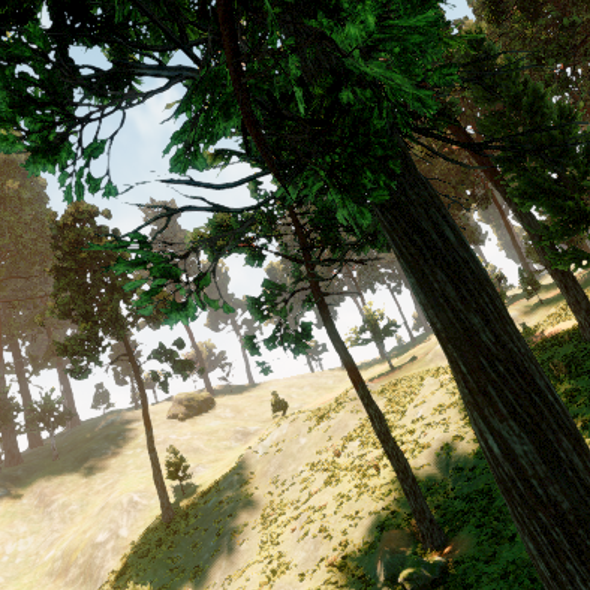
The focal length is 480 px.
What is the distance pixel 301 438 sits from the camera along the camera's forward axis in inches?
1332

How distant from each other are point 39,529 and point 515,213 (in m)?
43.5

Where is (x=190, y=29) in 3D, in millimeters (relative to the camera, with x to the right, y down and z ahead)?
(-2727, -7174, 12839)

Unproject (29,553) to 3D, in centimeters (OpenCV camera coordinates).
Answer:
(-1952, 1919, 4039)

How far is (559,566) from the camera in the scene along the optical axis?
7367 millimetres

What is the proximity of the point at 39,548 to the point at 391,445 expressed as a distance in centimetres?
3478

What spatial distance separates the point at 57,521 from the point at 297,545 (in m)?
27.5

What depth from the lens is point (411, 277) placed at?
8957 millimetres

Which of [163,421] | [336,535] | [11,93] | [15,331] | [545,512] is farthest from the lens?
[15,331]

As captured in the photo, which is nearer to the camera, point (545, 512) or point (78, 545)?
point (545, 512)

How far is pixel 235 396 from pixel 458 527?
53239mm

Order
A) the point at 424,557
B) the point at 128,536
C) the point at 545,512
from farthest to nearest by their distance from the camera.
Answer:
the point at 128,536
the point at 424,557
the point at 545,512

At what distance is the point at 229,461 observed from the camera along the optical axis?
42873mm

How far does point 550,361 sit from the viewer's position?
22832mm

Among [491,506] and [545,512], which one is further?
[491,506]

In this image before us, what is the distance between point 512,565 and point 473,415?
8235mm

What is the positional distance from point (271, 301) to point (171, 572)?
17.8 metres

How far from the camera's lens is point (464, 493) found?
63.4 ft

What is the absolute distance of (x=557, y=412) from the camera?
25.4ft

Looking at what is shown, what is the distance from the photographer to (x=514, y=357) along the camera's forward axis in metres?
7.97

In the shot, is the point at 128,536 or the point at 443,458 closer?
the point at 443,458

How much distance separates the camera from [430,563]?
14787 mm

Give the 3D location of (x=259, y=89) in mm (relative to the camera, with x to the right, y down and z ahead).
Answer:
(-259, -1631, 3732)
